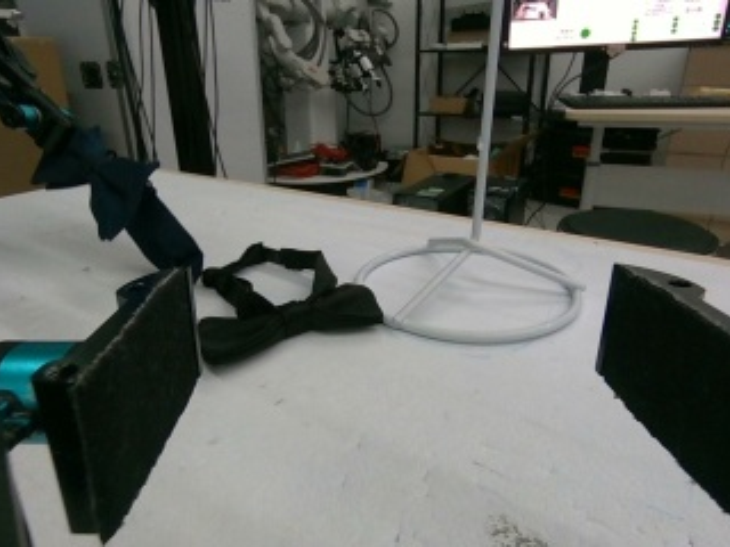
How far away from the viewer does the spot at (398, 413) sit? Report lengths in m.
0.206 metres
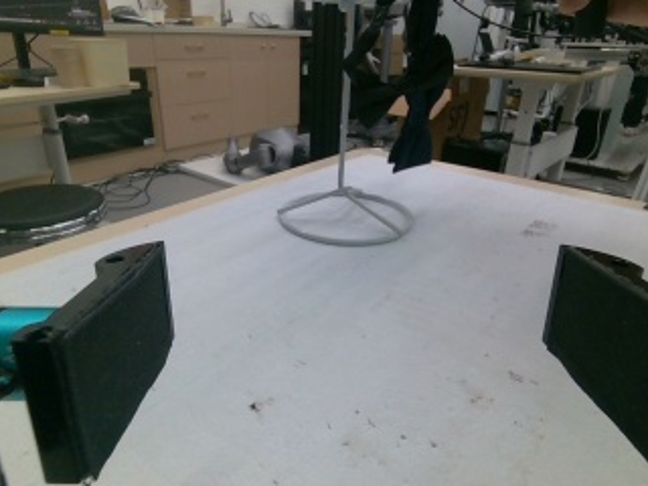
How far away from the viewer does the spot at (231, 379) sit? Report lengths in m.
0.241 metres
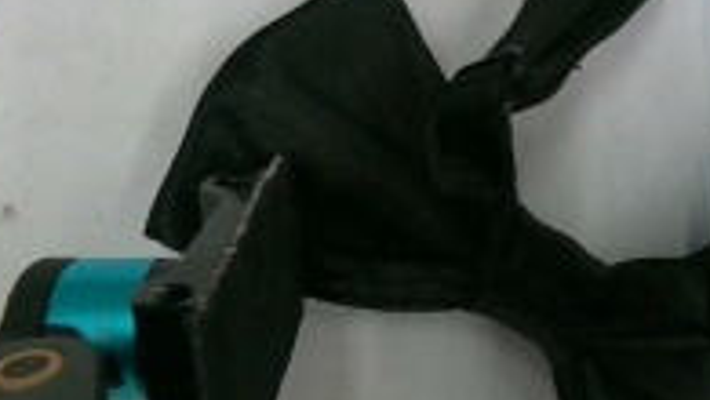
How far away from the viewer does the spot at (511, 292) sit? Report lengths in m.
0.094 metres
